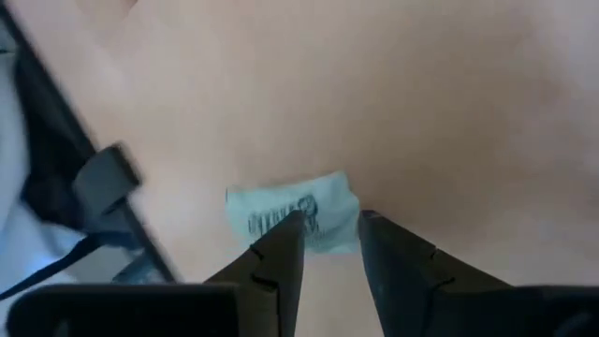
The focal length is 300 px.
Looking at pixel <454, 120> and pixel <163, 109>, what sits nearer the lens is pixel <454, 120>.
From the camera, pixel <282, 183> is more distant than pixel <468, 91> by 0.04 metres.
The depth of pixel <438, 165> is 0.09 metres.
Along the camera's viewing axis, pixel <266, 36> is 0.10 metres out.
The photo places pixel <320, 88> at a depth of 0.10 metres.
